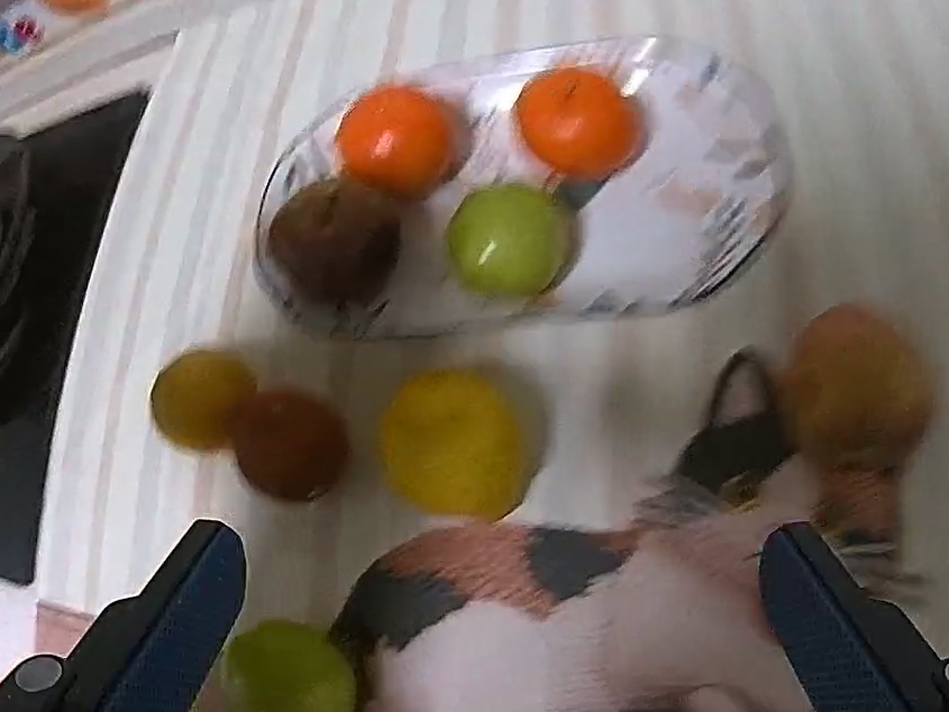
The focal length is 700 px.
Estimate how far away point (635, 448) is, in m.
0.305
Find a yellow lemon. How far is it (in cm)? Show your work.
Position in the image: (450, 438)
Edge pixels: (380, 444), (525, 444)
Apparent size = 525 - 380 = 145 px
Real size ≈ 5.9 cm
Depth = focal length * real size / apparent size = 700 * 5.9 / 145 = 28.5 cm
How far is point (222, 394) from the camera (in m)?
0.326
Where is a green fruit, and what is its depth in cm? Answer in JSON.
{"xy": [289, 676], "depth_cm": 26.2}
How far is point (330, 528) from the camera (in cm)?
32.9
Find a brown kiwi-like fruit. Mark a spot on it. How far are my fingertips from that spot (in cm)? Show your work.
Where the fingertips would meet: pixel (504, 529), depth ≈ 12.9 cm
Brown kiwi-like fruit: pixel (338, 230), depth ≈ 31.5 cm
Forward = object depth - fingertip depth = 31.5 - 12.9 = 18.6 cm
Right of the fingertips ≈ -7.5 cm
Down from the fingertips ≈ -8.6 cm
Distance = sqrt(forward^2 + right^2 + down^2) = sqrt(18.6^2 + (-7.5)^2 + (-8.6)^2) = 21.8 cm
